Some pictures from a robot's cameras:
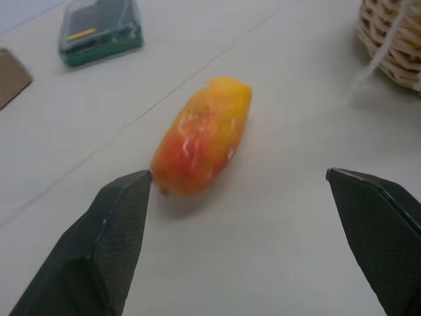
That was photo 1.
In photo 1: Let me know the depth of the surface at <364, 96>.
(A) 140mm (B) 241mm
(B) 241mm
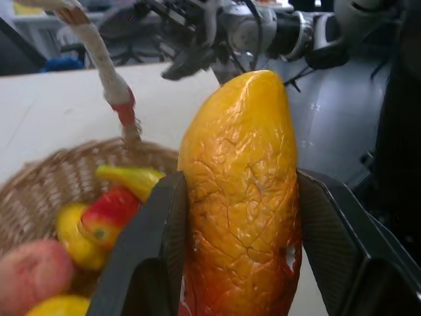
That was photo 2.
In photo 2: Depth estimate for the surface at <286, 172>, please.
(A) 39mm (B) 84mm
(B) 84mm
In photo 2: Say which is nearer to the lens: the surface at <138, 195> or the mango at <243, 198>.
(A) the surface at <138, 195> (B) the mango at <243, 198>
(B) the mango at <243, 198>
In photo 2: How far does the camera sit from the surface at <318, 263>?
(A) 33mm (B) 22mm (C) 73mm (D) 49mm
(C) 73mm
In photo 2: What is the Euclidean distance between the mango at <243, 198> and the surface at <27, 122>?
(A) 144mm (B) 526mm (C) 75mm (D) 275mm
(B) 526mm
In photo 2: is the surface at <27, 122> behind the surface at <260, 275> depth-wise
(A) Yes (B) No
(A) Yes
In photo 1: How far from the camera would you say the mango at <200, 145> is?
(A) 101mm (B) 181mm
(B) 181mm
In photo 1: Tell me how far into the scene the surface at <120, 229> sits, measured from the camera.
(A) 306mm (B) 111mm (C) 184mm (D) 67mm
(D) 67mm
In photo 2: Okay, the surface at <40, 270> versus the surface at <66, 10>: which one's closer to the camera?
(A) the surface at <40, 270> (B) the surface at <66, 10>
(B) the surface at <66, 10>
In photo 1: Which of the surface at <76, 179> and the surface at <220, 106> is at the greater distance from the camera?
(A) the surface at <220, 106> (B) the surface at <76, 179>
(B) the surface at <76, 179>
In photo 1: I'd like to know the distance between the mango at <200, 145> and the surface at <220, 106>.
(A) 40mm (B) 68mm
(A) 40mm
